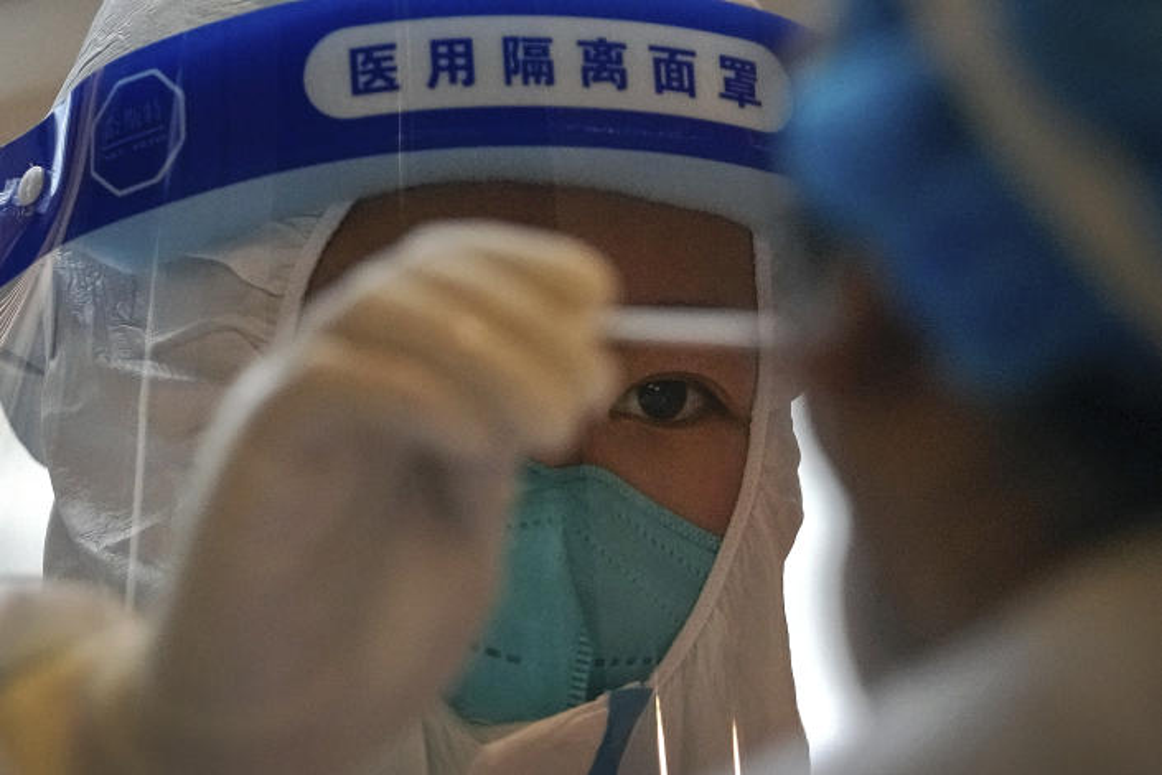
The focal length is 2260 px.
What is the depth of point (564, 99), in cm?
64.9
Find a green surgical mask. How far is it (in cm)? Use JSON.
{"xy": [582, 596], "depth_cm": 63.3}
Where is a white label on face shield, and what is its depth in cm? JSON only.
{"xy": [548, 70], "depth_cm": 64.9}
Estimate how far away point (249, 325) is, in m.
0.648
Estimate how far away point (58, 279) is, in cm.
71.7
